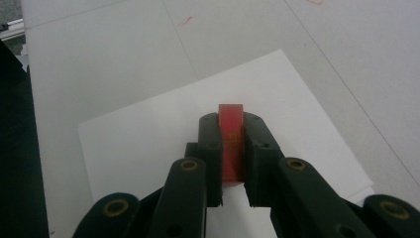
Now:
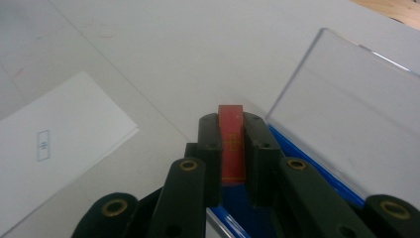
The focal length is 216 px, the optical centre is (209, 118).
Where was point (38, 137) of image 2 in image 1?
hidden
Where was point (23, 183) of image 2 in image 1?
hidden
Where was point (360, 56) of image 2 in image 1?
out of view
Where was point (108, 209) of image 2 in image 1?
on the gripper
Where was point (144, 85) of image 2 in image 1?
[376, 110]
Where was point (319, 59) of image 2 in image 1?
out of view
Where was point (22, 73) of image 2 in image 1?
[190, 24]
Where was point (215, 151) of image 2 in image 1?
on the gripper
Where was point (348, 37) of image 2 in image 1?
out of view
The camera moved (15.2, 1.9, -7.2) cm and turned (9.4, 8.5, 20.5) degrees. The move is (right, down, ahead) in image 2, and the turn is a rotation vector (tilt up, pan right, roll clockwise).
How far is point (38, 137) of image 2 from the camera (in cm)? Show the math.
Same point in image 1: hidden, so can't triangulate
Depth by eye: about 19.9 cm
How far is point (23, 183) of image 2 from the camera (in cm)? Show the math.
Same point in image 1: hidden, so can't triangulate
Depth by eye: about 17.7 cm
